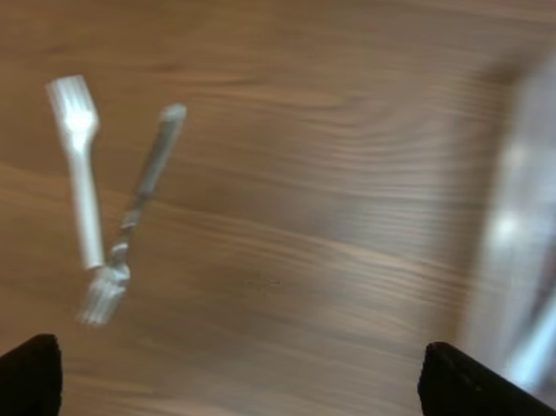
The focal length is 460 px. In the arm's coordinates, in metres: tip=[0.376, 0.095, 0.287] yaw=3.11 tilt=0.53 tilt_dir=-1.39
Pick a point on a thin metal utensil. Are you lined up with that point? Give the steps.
Thin metal utensil: at (112, 276)
Going straight down, the gripper lands at: (282, 258)
Gap right in the image ≈ -0.150 m
Gap up in the image ≈ -0.020 m
Image right, in the arm's axes = (cos(yaw), sin(yaw)) = (cos(3.11), sin(3.11)) = (-1.000, 0.032)
Image up, in the arm's axes = (-sin(yaw), cos(yaw)) = (-0.032, -1.000)
Move = gap right · image right + gap up · image up = -0.150 · (-1.000, 0.032) + (-0.020) · (-0.032, -1.000) = (0.151, 0.015) m
New position = tip + move = (0.376, 0.095) + (0.151, 0.015) = (0.527, 0.110) m
Length of the move = √(0.151² + 0.015²) = 0.152 m
Lined up (within 0.02 m)? 0.152 ≥ 0.02, so no
